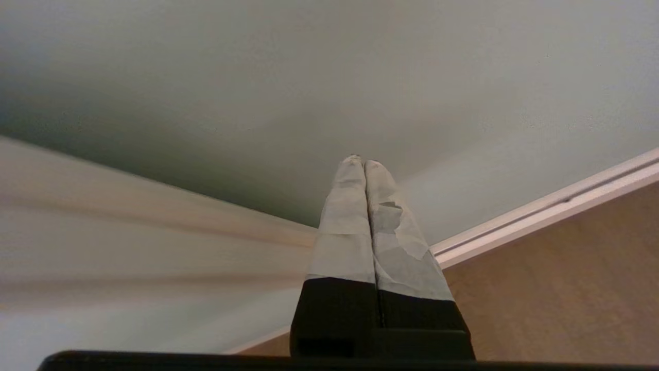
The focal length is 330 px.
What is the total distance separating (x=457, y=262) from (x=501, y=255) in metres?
0.100

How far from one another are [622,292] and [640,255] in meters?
0.089

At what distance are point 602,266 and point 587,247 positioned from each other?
4.5 centimetres

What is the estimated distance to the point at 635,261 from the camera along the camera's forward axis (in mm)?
702

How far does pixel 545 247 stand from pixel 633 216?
190 mm

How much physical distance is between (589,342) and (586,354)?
2.7cm

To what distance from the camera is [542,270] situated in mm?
745

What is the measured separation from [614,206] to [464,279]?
0.366 metres

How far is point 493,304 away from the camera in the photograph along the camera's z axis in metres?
0.757

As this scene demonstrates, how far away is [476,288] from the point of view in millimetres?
776

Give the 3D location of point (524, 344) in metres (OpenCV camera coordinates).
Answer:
(0.417, 0.344, 0.719)

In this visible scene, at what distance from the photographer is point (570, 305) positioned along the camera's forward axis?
0.713 metres

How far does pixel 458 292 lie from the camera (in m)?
0.783

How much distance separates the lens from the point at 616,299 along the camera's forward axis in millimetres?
693

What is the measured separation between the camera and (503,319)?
0.743m

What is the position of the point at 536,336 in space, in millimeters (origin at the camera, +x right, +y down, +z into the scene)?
(441, 325, 716)

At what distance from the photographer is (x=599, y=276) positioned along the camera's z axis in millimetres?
712

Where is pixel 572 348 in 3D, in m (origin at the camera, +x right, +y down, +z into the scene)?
(0.501, 0.339, 0.692)
